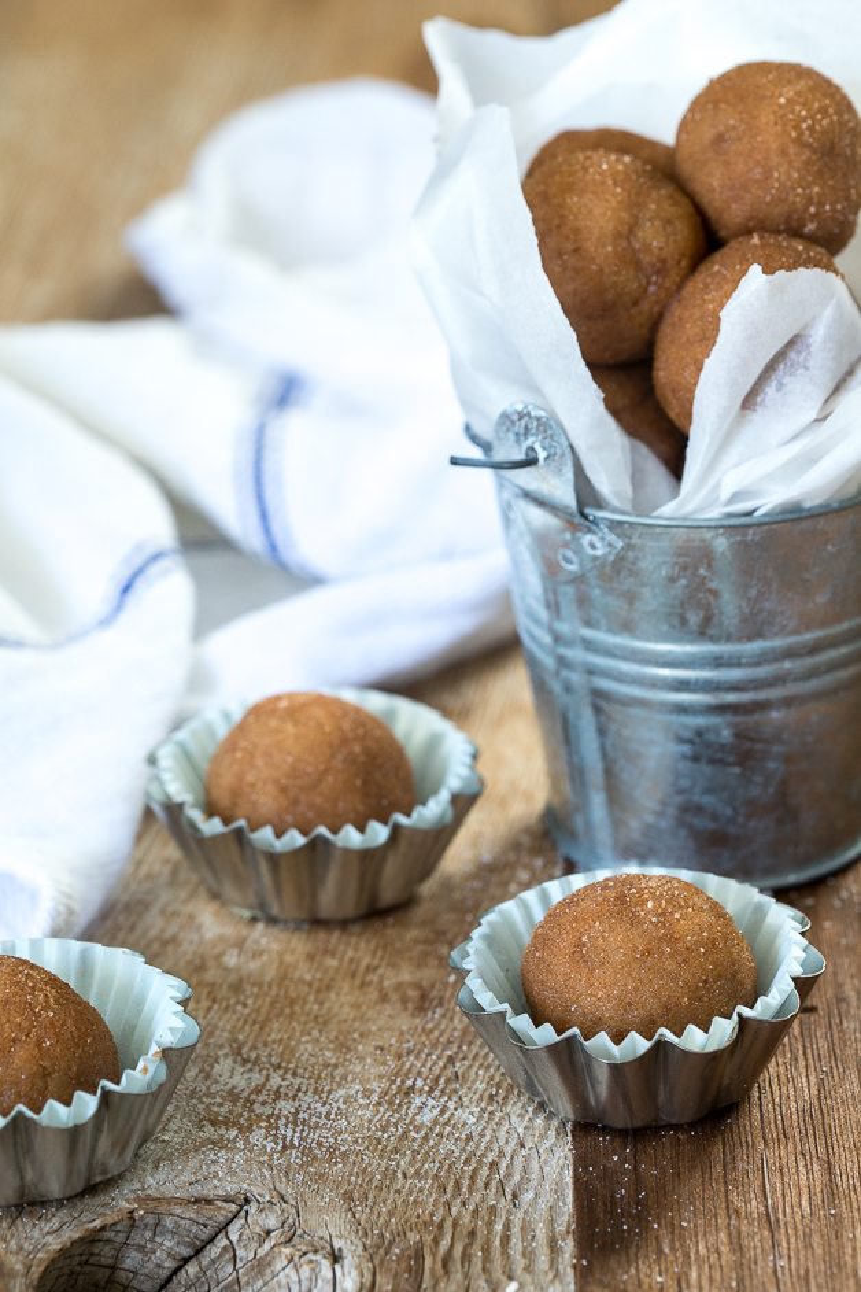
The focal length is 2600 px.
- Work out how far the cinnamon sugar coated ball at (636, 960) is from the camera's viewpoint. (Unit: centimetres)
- 45.7 centimetres
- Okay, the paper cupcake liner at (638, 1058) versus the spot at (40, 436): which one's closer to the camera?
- the paper cupcake liner at (638, 1058)
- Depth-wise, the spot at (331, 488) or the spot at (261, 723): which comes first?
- the spot at (261, 723)
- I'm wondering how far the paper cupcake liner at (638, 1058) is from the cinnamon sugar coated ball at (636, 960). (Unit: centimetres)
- 1.9 centimetres
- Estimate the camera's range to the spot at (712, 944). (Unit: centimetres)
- 46.1 centimetres
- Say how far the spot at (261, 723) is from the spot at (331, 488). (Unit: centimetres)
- 14.1 centimetres
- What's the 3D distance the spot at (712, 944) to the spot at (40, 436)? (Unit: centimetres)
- 28.6 centimetres
